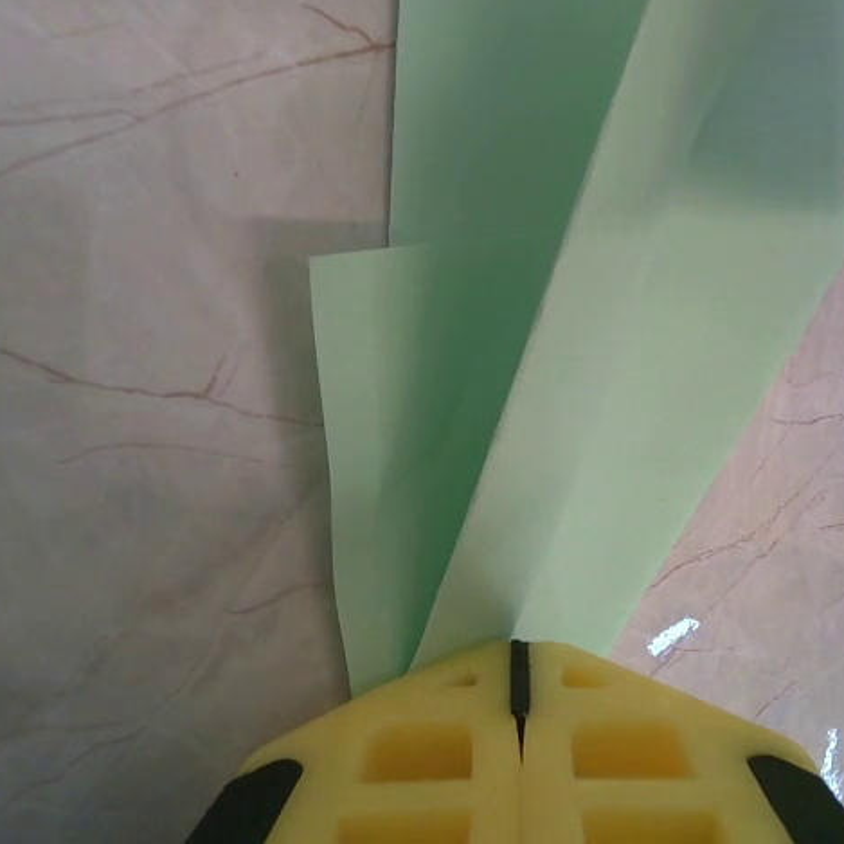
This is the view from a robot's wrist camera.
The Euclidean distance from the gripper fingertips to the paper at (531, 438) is 0.032 m.
